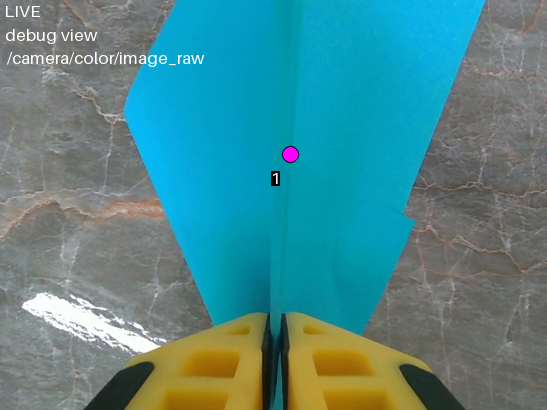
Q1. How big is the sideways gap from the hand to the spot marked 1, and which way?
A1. Right by 4 millimetres

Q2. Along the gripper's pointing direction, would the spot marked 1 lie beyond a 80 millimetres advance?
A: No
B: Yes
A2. A: No

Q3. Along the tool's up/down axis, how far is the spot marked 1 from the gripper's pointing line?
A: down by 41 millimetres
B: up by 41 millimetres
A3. B: up by 41 millimetres

